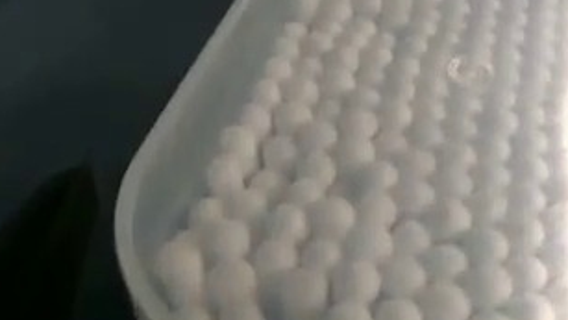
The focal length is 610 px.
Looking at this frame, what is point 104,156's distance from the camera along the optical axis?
18.1 cm

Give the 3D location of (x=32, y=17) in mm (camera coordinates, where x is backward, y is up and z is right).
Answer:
(-238, 54, -97)

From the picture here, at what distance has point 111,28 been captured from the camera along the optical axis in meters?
0.23

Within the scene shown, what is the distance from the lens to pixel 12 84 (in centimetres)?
21.0

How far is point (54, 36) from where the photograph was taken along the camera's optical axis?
22.8 cm

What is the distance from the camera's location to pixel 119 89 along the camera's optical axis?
203 mm

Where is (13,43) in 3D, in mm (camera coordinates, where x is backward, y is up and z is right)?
(-227, 42, -100)

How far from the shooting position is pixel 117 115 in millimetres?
194

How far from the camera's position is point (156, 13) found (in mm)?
234

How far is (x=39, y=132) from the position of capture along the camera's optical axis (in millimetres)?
192

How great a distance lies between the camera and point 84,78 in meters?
0.21
